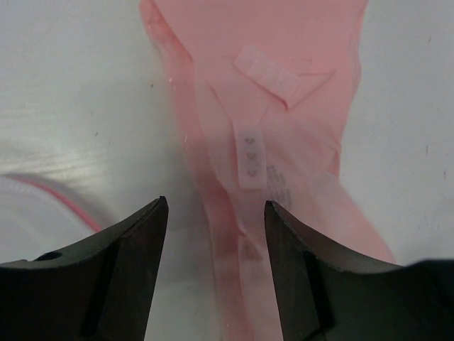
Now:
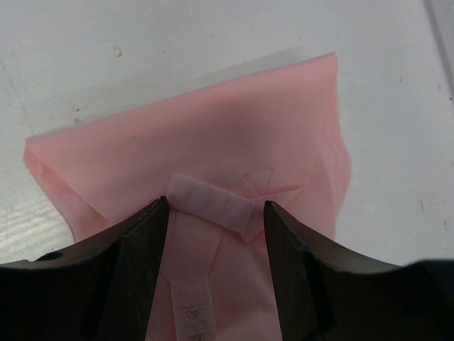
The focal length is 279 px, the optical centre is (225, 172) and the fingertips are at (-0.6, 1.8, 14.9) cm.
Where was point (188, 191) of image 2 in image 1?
[252, 60]
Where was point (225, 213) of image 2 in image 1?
[276, 84]
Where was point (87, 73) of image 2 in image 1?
out of view
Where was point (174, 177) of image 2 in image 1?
[244, 46]
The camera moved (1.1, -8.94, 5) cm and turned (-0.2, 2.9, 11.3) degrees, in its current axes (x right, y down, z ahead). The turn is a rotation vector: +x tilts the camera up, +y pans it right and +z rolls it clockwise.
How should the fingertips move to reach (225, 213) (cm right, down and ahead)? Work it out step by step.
In image 1: (276, 84)
Lens distortion: small
Without the rotation = (276, 84) rotated by (0.2, -2.9, -11.3) degrees = (244, 77)
Disparity in y = 77 − 213 = -136 px
Pixels from centre = 77 − 172 = -95 px
Depth = (focal length × move down − pixels from centre × move ahead) / disparity = (279 × (-8.94) − (-95) × 5) / (-136) = (-2494.26 − (-475)) / (-136) = -2019.26 / (-136) = 14.8 cm
Right of the camera = (x − centre x) × depth / focal length = (225 − 225) × 14.8 / 279 = 0.0 cm
Down from the camera = (y − centre y) × depth / focal length = (213 − 172) × 14.8 / 279 = 2.2 cm
From the fingertips = (right, down, depth) − fingertips = (0.0, 2.2, 14.8) − (-0.6, 1.8, 14.9) = (0.6, 0.4, -0.1) cm
Between the fingers? yes
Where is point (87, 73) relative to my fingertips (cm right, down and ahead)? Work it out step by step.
In image 1: out of view, so can't triangulate
Depth ≈ 15.0 cm
Right of the camera = (x − centre x) × depth / focal length = (87 − 225) × 15.0 / 279 = -7.4 cm
Down from the camera = (y − centre y) × depth / focal length = (73 − 172) × 15.0 / 279 = -5.3 cm
From the fingertips = (right, down, depth) − fingertips = (-7.4, -5.3, 15.0) − (-0.6, 1.8, 14.9) = (-6.8, -7.1, 0.1) cm
Between the fingers? no
